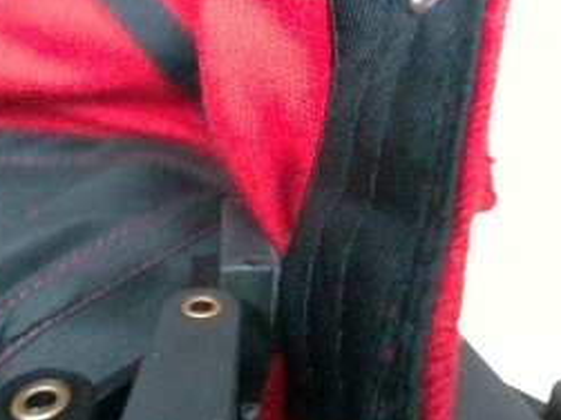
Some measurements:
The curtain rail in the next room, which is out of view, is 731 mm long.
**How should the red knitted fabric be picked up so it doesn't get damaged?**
Grip it gently, without snagging the knit.

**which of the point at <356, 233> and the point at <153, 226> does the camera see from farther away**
the point at <153, 226>

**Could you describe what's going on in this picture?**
A close-up shows bright red knitted fabric with a wide black band running down it, next to dark fabric with reddish stitching. Dark gripper parts with brass-coloured rings reach in from the bottom. The background on the right is plain and white.

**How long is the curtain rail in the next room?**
731 mm

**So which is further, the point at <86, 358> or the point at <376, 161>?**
the point at <86, 358>

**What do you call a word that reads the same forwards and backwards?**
A palindrome

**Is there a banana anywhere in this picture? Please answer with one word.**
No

